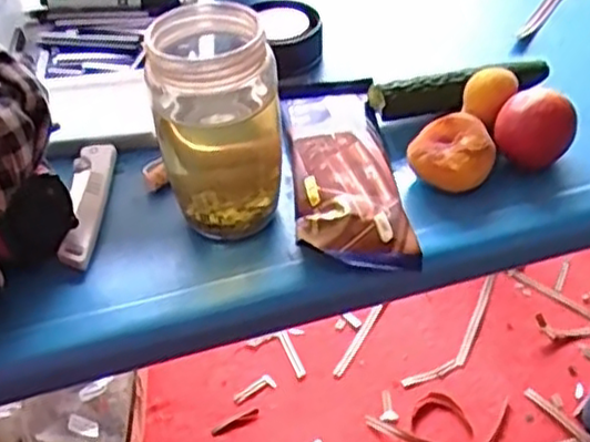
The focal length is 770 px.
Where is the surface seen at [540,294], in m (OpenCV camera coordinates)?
(0.343, 0.102, 1.078)

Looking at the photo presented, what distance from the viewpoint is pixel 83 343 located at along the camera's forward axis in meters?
0.444

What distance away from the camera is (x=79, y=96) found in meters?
0.510

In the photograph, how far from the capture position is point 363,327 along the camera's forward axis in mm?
1034

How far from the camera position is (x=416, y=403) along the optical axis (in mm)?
956

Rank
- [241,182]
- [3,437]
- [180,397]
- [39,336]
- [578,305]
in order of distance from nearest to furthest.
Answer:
[39,336]
[241,182]
[3,437]
[180,397]
[578,305]

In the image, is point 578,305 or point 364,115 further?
point 578,305

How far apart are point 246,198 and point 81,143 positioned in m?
0.134

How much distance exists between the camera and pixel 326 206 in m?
0.497

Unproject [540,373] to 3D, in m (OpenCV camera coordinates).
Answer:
(0.318, 0.198, 0.995)

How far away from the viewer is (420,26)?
115.3 centimetres

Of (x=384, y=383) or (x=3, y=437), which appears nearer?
(x=3, y=437)

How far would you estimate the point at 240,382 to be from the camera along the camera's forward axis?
0.973 metres

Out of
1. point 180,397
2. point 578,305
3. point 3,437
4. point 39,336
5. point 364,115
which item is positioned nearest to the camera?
point 39,336

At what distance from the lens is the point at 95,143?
55.6 cm

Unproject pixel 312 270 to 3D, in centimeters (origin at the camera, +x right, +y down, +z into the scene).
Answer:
(1.1, 3.1, 48.1)

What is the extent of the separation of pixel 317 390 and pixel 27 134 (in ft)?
2.067

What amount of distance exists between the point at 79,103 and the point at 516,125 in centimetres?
29.5

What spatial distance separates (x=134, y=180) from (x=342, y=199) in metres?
0.153

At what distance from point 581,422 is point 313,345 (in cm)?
34.3

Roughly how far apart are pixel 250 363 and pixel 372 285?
53.1 cm

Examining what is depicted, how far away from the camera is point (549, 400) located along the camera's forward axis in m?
0.966

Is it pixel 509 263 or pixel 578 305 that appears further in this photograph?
pixel 578 305
